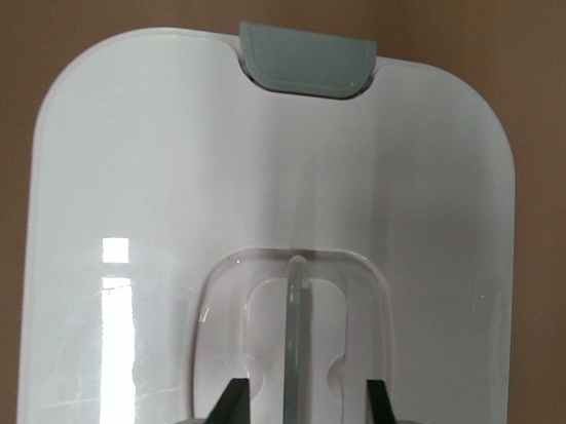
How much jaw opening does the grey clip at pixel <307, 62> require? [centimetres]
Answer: 3.0 cm
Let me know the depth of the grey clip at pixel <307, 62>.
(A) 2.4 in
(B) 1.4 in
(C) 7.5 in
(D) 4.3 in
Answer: (C) 7.5 in
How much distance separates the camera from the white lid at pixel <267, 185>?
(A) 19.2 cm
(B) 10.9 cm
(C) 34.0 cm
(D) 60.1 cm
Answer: (A) 19.2 cm
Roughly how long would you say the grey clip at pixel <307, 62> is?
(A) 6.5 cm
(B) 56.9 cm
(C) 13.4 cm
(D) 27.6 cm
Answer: (A) 6.5 cm
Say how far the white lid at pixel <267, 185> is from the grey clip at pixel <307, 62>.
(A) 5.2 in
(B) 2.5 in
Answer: (B) 2.5 in
